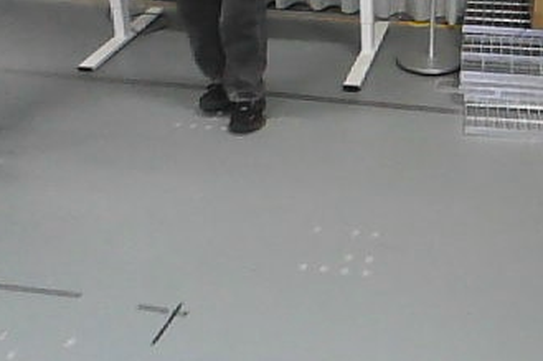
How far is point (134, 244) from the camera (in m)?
2.166
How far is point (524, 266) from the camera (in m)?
2.047
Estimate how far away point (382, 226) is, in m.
2.196
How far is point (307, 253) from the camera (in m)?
2.093
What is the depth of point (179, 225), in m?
2.212
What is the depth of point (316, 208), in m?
2.278
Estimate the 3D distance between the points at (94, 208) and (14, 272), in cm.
39.6
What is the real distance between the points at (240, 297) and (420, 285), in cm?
44.3
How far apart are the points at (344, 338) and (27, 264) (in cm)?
85.1
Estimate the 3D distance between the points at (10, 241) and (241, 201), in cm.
62.8
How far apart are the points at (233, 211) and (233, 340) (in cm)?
50.1
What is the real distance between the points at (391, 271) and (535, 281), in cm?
35.8
